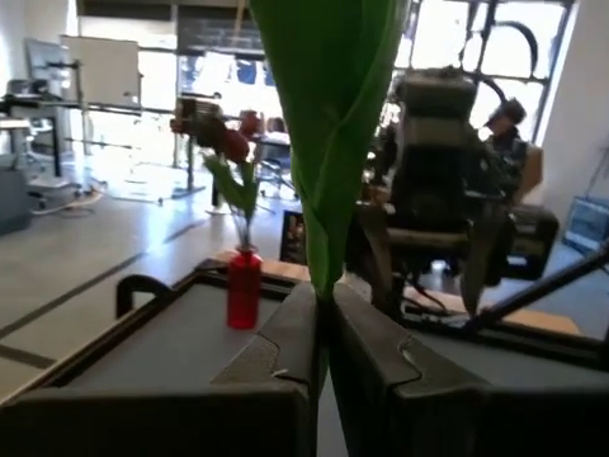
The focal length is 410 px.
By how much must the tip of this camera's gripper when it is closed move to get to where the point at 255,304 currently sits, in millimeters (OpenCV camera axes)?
(-86, 104, 560)

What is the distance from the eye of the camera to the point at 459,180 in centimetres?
32.1

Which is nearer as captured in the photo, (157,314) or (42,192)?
(157,314)

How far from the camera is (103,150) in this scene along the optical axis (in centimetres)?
458.3

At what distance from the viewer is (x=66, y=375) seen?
1.626ft

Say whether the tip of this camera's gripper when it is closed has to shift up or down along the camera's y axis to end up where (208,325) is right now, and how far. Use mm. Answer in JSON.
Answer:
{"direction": "down", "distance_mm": 138}

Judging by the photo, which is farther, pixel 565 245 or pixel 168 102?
pixel 168 102

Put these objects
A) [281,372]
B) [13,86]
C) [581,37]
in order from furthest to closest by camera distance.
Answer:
[581,37]
[13,86]
[281,372]

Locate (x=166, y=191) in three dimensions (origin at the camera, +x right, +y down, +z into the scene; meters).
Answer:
(-1.570, -0.425, 4.600)

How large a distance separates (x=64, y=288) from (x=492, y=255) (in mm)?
2617

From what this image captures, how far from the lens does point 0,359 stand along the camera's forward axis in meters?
1.71

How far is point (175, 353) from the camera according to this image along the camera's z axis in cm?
58.2

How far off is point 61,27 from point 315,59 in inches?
217.43

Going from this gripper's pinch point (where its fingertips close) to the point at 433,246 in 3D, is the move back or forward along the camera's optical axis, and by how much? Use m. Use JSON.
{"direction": "forward", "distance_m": 0.215}

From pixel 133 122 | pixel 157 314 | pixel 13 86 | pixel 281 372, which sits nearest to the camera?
pixel 281 372

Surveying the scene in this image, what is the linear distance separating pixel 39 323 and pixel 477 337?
2.10 m

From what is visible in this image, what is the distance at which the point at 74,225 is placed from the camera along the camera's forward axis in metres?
3.38

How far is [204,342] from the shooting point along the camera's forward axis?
24.32 inches

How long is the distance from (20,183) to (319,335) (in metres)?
3.73

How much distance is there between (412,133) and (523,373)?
50.1cm

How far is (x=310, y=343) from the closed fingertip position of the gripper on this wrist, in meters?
0.04

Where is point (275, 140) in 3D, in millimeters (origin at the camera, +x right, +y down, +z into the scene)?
(-319, -962, 4490)

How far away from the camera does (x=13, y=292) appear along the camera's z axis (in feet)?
7.37

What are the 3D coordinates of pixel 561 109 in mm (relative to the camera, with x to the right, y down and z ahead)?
(2535, -1174, 4170)

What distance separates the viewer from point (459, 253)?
0.32m

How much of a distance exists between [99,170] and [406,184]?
4.98 meters
